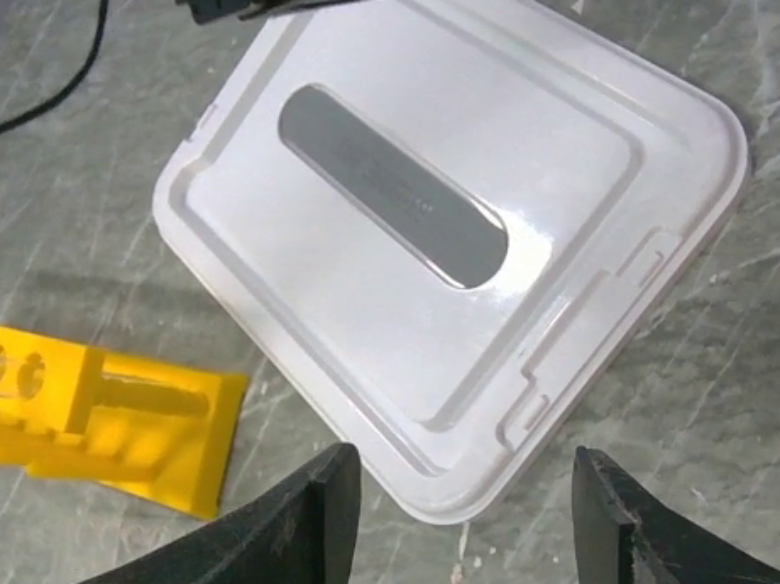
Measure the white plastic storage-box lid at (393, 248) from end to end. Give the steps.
Real size: about 22.2 cm
Edge pixels: (290, 378), (573, 22)
Size in pixels = sqrt((573 - 290)^2 + (378 - 22)^2) = 455 px
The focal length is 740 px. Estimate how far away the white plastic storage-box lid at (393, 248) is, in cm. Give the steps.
Distance = focal length * real size / size in pixels = 740 * 22.2 / 455 = 36.1 cm
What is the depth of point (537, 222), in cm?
33.2
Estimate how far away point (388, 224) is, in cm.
36.9
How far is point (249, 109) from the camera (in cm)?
42.0
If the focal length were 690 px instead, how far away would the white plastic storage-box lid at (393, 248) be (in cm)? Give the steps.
Distance = focal length * real size / size in pixels = 690 * 22.2 / 455 = 33.7 cm
